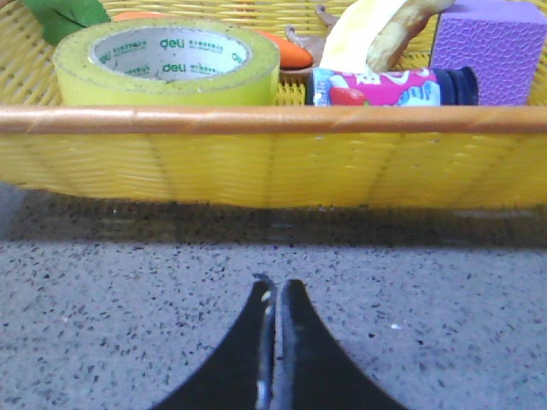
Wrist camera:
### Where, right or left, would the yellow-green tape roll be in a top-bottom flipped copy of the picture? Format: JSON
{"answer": "left"}

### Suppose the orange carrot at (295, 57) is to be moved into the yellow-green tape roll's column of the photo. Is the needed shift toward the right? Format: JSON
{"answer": "no"}

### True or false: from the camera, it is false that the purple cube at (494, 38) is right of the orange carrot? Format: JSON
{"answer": "false"}

